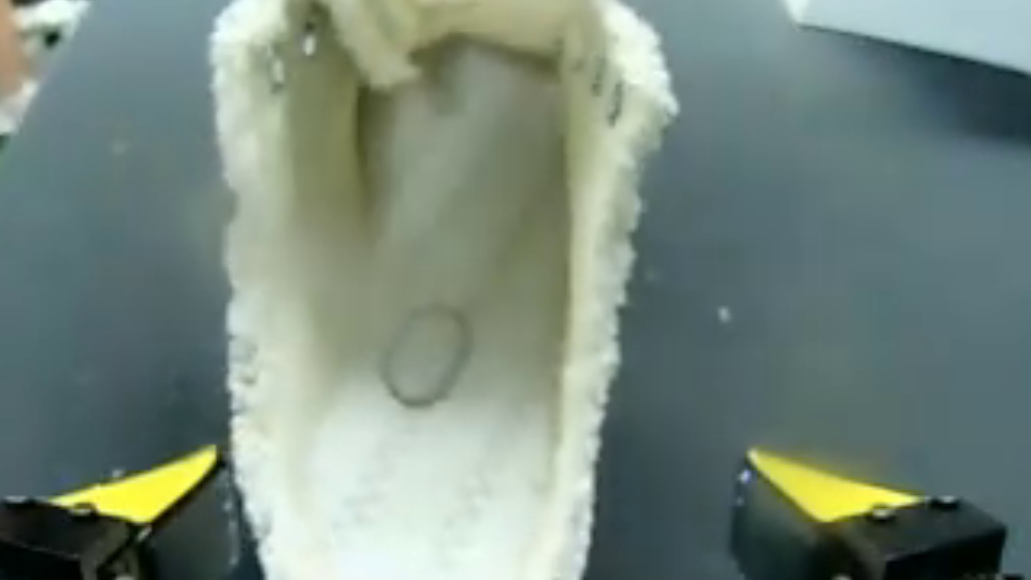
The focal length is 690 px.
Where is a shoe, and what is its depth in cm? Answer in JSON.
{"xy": [391, 191], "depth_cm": 22.4}
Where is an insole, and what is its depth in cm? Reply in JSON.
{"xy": [426, 449], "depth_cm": 16.7}
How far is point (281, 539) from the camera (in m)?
0.117
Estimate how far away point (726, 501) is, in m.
0.175
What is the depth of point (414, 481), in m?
0.160
